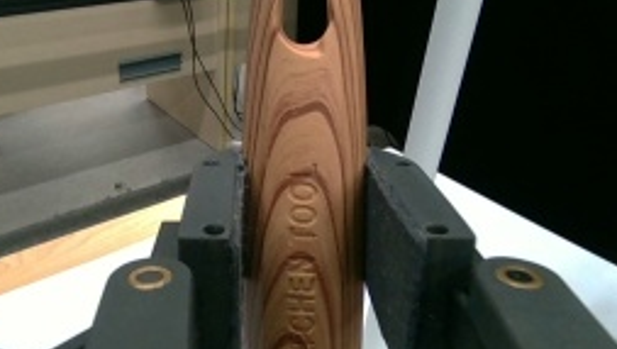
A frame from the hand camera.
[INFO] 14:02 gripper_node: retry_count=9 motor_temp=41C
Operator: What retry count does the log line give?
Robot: 9 retries
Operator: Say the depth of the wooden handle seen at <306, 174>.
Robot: approx. 0.3 ft
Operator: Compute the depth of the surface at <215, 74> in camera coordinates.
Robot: approx. 5.8 ft
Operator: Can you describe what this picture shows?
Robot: My dark gripper jaws are holding an upright wooden handle with raised lettering on it, above a white surface.
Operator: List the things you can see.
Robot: I can see a wooden handle, two dark gripper jaws, a white surface, a pale pole, some thin dark cables and a beige panel.
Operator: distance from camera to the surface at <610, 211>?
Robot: approx. 4.2 ft
